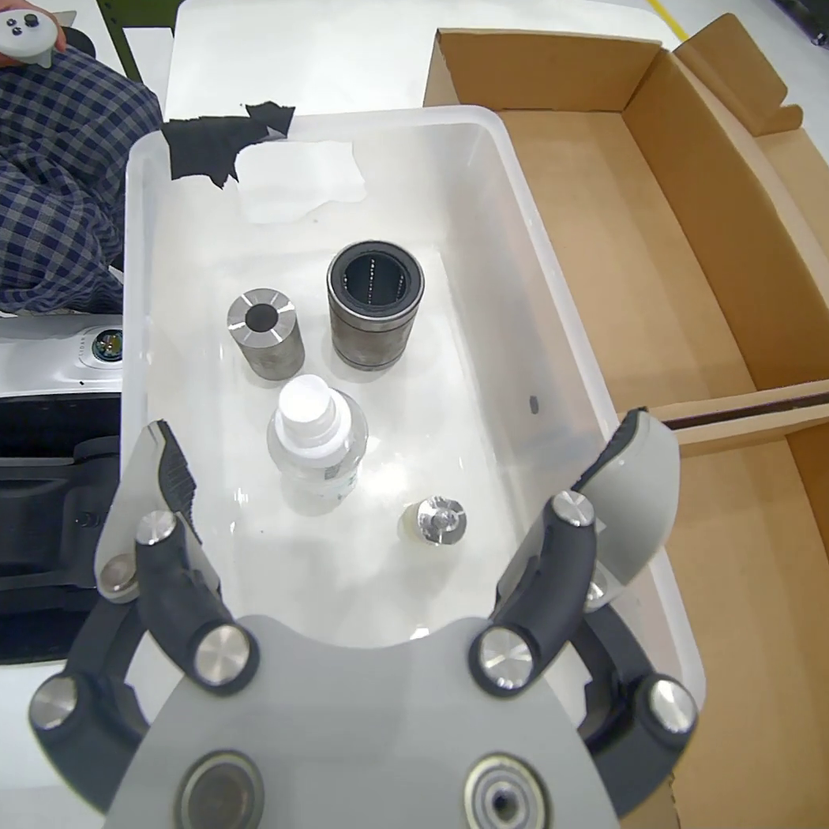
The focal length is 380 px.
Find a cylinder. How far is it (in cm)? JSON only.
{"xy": [374, 280], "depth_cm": 21.9}
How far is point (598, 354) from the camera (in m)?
0.267
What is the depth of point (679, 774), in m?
0.187
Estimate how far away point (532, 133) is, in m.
0.333
